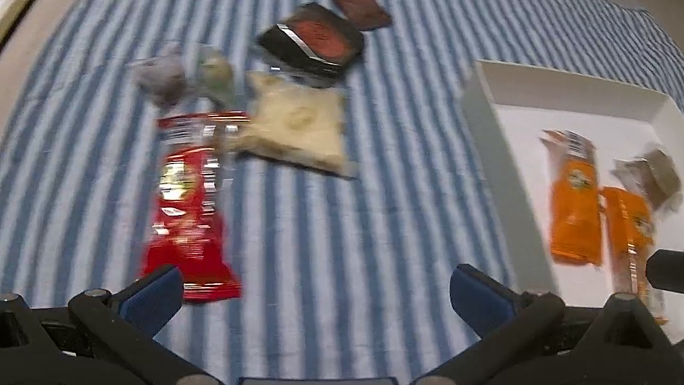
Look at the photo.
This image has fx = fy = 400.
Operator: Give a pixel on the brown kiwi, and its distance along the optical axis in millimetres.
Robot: I can't find the brown kiwi in this picture.
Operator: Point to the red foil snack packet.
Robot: 188,211
